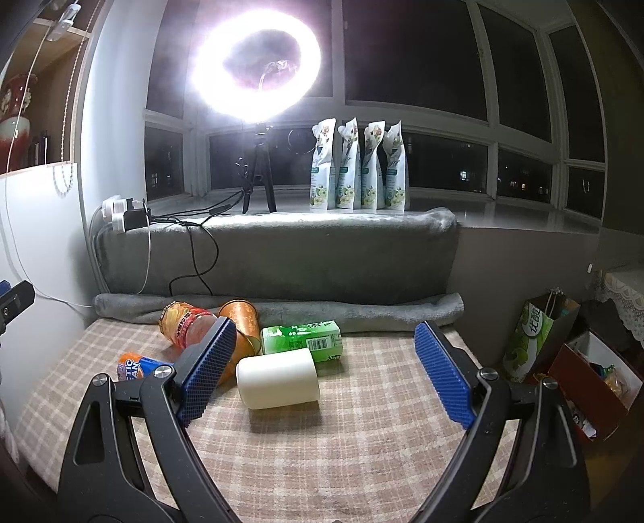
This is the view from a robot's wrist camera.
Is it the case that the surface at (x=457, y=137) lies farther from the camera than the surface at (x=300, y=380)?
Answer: yes
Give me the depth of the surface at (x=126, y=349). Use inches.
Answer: about 13.2 in
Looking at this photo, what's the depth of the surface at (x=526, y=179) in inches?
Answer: about 44.3 in
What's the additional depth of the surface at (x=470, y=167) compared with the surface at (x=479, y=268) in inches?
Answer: about 26.9 in
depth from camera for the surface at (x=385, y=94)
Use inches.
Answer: about 39.8 in
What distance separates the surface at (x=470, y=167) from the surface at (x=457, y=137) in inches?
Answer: about 7.4 in
